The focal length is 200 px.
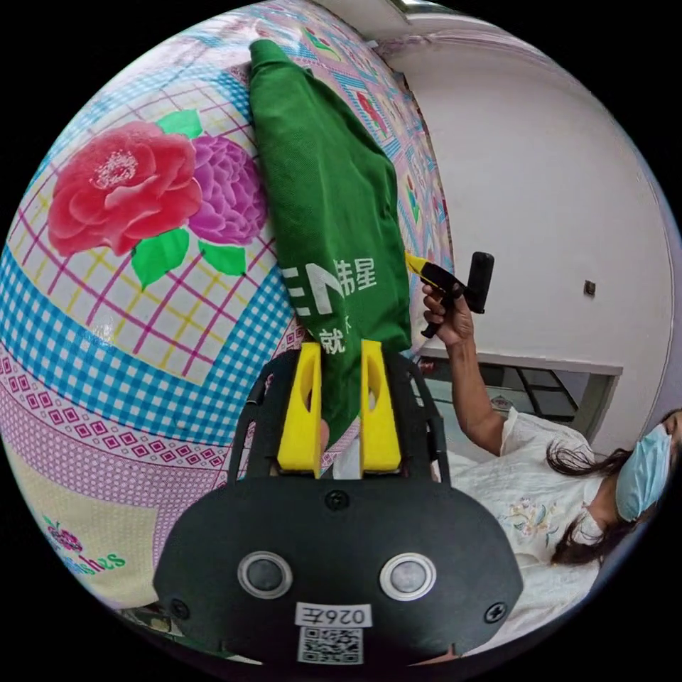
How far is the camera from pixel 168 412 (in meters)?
0.07

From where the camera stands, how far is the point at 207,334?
0.09 metres

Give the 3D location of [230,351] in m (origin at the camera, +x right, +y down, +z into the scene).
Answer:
(-0.061, 0.001, 0.098)

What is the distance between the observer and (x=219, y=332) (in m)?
0.09

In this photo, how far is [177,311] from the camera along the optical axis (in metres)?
0.07

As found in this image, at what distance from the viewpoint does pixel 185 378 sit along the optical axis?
3.11 inches

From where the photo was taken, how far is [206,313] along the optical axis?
0.276ft

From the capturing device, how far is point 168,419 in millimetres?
72

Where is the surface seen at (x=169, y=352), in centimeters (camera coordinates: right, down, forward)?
(-8.1, 0.2, 7.2)

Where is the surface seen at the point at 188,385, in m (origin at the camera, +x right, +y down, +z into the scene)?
(-0.076, 0.018, 0.080)

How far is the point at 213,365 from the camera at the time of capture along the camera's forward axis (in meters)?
0.09

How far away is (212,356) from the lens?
9.0 cm
